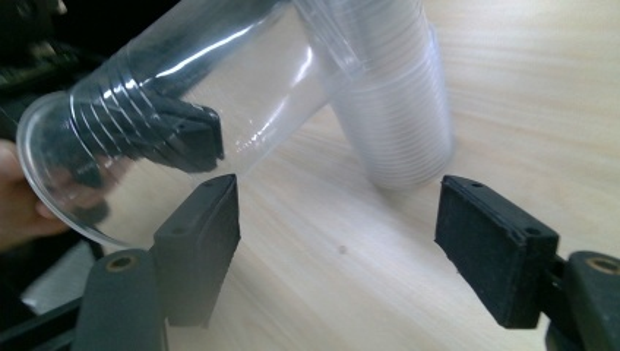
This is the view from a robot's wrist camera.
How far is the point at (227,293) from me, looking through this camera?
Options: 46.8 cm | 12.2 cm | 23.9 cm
23.9 cm
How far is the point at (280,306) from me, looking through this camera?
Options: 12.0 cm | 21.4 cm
21.4 cm
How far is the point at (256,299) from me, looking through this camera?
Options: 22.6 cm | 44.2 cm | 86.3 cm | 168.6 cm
22.6 cm
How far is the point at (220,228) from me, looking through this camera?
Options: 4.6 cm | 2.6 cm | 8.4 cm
8.4 cm
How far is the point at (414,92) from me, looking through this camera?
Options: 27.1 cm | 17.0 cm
17.0 cm
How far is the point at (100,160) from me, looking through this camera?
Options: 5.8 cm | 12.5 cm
12.5 cm
